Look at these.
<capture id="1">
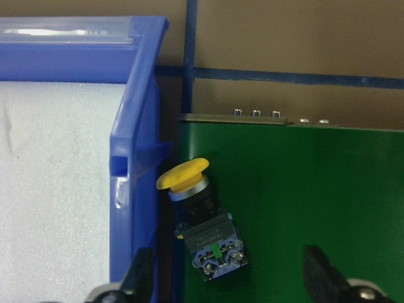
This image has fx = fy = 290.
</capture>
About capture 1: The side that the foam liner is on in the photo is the left.
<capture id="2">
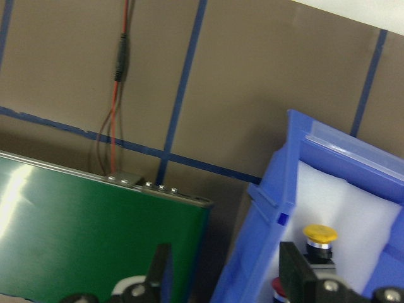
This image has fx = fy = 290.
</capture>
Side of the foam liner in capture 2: right.
